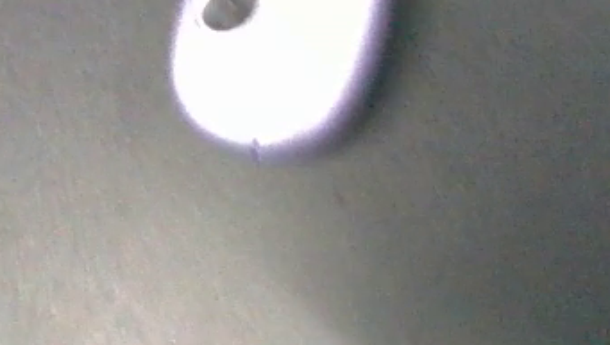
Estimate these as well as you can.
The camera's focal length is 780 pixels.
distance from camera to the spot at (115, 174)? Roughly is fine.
Roughly 20 cm
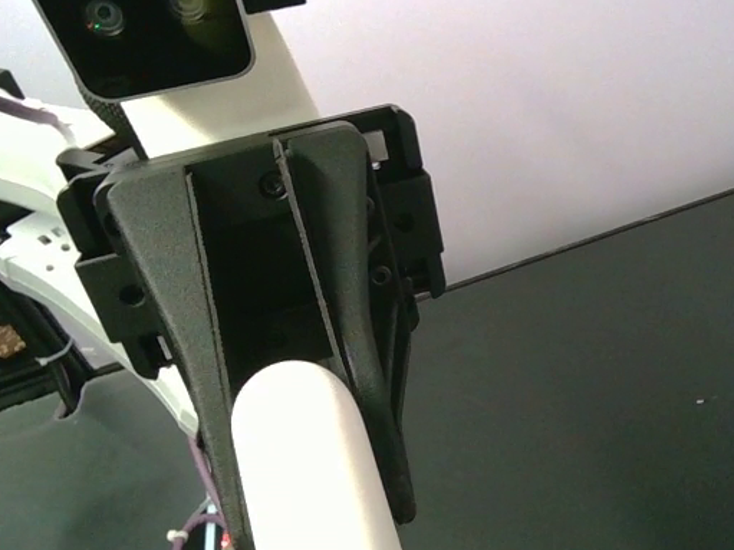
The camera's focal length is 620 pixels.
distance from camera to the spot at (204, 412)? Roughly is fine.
Roughly 14 cm
